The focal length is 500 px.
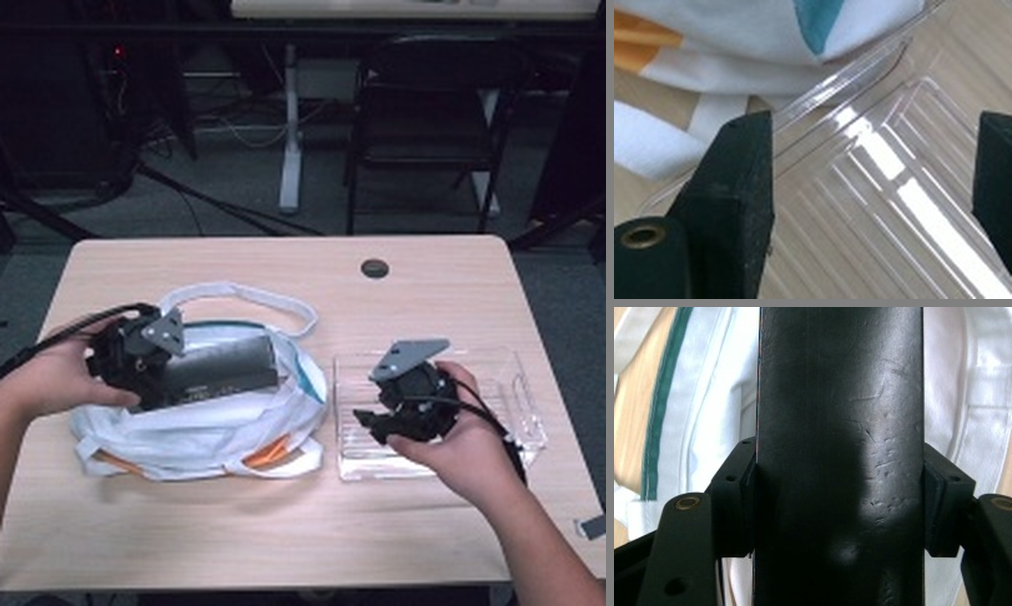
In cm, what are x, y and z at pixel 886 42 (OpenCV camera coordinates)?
(2.7, -3.9, 18.1)

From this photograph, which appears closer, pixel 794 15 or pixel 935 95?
pixel 794 15

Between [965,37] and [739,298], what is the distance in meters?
0.232

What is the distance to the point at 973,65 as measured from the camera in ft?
0.871

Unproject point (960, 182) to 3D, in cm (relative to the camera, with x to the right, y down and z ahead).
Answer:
(7.1, 1.6, 24.1)

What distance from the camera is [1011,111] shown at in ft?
0.846

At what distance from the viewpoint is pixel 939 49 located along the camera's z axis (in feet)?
0.874

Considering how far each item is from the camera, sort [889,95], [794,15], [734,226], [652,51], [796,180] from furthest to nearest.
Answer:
1. [889,95]
2. [796,180]
3. [652,51]
4. [794,15]
5. [734,226]

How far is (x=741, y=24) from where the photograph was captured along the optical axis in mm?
185

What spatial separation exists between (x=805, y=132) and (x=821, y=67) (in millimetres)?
37

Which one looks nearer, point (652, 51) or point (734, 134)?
point (734, 134)

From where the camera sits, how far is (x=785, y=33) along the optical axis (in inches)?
7.17

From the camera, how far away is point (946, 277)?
0.736 feet

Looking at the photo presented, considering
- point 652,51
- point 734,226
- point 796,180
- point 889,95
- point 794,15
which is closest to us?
point 734,226

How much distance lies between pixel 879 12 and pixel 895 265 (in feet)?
0.361

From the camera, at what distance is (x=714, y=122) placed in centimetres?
23.3

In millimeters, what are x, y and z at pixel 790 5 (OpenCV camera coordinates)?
(-8, -51, 174)

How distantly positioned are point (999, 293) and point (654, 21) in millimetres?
187

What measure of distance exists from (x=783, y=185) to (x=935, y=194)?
0.236ft

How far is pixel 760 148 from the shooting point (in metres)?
0.090

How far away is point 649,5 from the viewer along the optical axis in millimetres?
186

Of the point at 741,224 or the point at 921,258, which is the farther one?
the point at 921,258

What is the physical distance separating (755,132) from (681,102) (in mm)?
155
